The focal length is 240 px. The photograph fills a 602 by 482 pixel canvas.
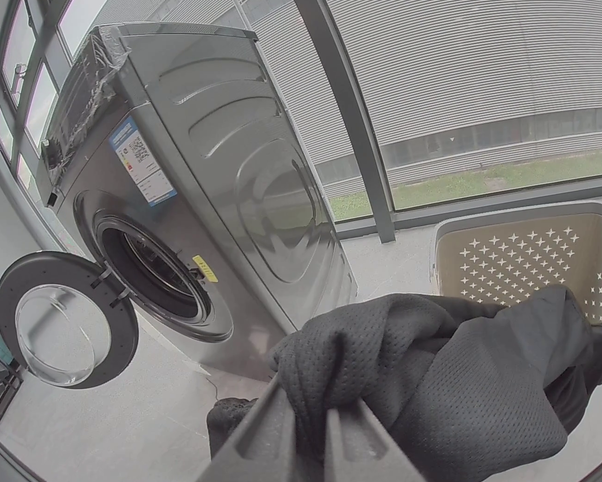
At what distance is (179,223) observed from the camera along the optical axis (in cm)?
31.2

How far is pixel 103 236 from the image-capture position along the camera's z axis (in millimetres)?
459

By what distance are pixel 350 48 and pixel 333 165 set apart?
0.464 m

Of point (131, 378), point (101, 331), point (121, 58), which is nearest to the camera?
point (121, 58)

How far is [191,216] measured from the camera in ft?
0.964

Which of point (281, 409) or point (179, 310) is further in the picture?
point (179, 310)

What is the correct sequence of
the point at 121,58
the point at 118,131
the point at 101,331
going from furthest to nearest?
the point at 101,331
the point at 118,131
the point at 121,58

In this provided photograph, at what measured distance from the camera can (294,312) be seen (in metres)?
0.453

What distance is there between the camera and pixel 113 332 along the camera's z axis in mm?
574

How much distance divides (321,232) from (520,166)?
91.4 centimetres

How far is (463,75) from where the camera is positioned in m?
0.650

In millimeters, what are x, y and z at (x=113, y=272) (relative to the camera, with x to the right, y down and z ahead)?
(-534, 88, 577)

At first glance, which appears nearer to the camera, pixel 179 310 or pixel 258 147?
pixel 258 147

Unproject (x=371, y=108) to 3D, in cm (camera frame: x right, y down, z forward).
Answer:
(26.8, -50.9, 83.5)

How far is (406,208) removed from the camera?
1.044 m

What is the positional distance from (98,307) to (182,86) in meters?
0.624

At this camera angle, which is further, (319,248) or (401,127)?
(401,127)

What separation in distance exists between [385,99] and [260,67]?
0.545 meters

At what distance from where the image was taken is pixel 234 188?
0.357 meters

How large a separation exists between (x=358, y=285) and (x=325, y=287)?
325mm

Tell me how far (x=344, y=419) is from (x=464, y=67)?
104.1 centimetres

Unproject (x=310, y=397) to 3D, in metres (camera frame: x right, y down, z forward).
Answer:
(0.003, 0.049, 0.067)

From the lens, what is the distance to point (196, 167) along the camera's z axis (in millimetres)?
294
